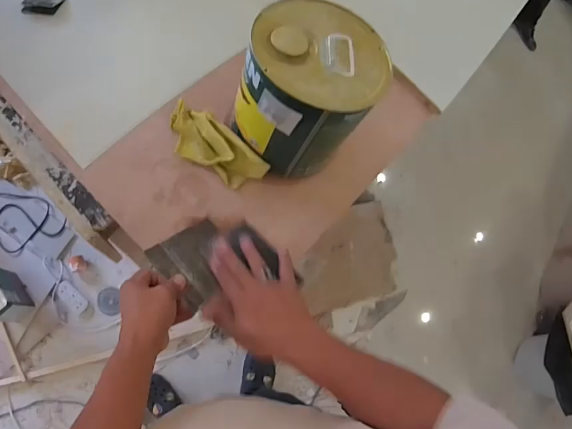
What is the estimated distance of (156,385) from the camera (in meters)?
1.172

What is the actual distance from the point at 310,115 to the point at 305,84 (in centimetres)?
3.4

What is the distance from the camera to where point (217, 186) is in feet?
1.853

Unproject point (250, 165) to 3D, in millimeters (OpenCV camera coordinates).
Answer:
(-48, -68, 566)

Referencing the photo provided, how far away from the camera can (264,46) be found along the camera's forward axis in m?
0.421

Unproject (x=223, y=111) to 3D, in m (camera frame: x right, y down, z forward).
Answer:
(-0.090, -0.155, 0.600)

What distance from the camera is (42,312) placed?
1.151 metres

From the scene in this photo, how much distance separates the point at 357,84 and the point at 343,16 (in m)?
0.099

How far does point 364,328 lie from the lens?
142.4 cm

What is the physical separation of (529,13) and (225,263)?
2.914 meters

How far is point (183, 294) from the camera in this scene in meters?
0.508

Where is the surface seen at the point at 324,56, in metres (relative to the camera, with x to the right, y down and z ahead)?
(0.048, -0.177, 0.436)

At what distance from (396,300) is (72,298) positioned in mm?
1132

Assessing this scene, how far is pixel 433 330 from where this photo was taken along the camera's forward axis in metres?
1.601

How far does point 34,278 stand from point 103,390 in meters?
1.016

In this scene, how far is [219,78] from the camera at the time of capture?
608 mm

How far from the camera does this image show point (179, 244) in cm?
53.5
